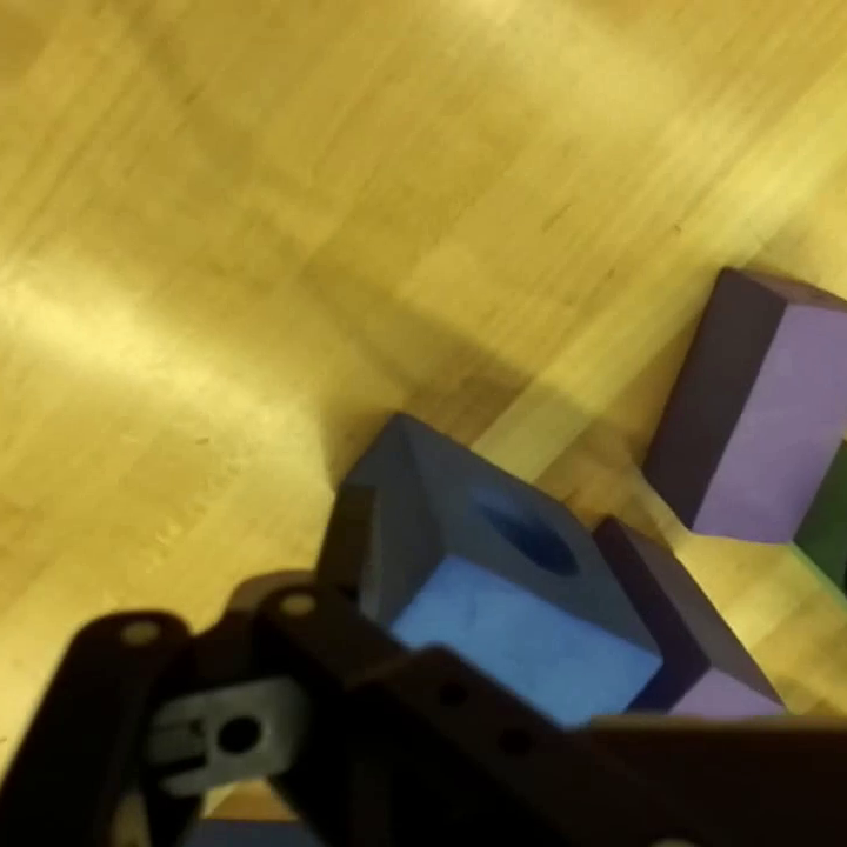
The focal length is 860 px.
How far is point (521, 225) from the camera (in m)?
0.250
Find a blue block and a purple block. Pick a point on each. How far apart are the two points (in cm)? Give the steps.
Blue block: pixel (487, 584), depth: about 20.9 cm
Purple block: pixel (785, 351), depth: about 24.5 cm
Difference across the image: about 10.4 cm
Depth difference = 24.5 - 20.9 = 3.6 cm
Total distance = sqrt(difference across the image^2 + depth difference^2) = sqrt(10.4^2 + 3.6^2) = 11.0 cm
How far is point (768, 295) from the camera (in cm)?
24.8
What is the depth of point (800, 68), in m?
0.248
